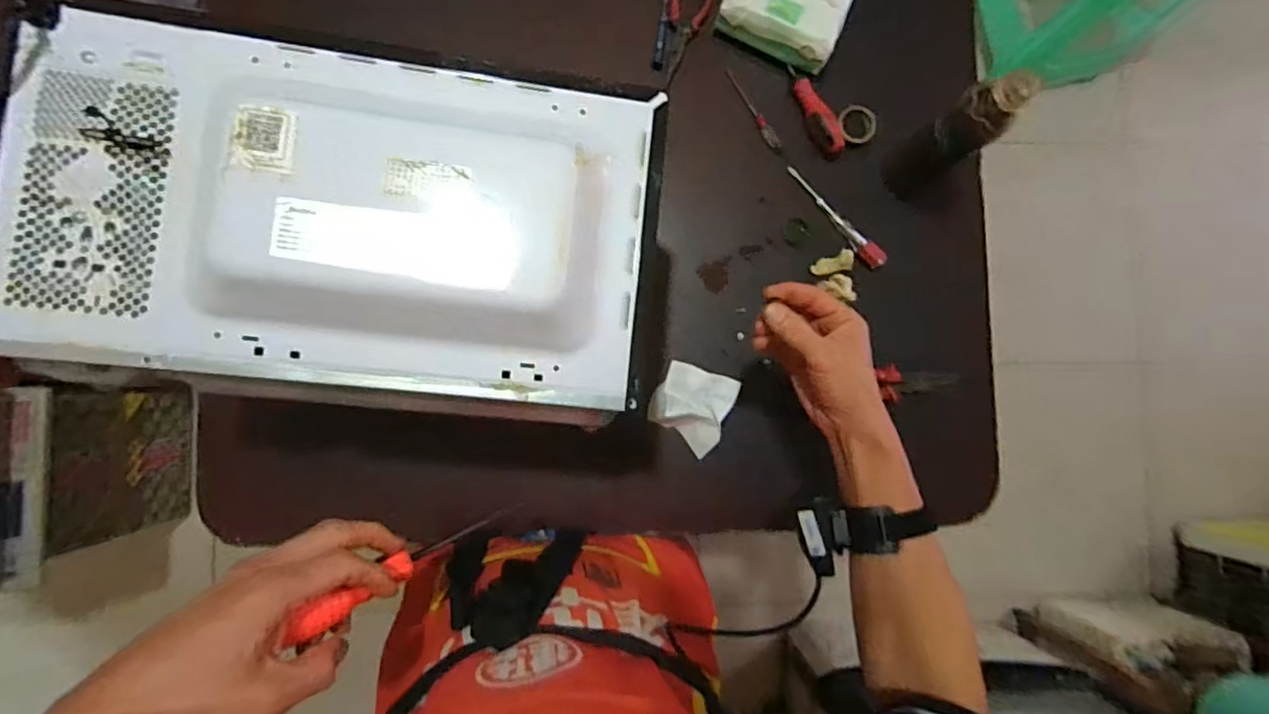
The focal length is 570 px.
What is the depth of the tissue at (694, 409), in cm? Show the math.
Opposite edges: (729, 376), (696, 458)
True span across the view ≈ 10.2 cm
Apparent span = √((729 - 696)² + (458 - 376)²) = 88 px
Depth = focal length · true span / apparent span = 570 · 10.2 / 88 = 66.1 cm
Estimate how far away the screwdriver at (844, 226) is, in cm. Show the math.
Opposite edges: (785, 169), (885, 263)
True span across the view ≈ 17.0 cm
Apparent span = √((885 - 785)² + (263 - 169)²) = 137 px
Depth = focal length · true span / apparent span = 570 · 17.0 / 137 = 70.7 cm
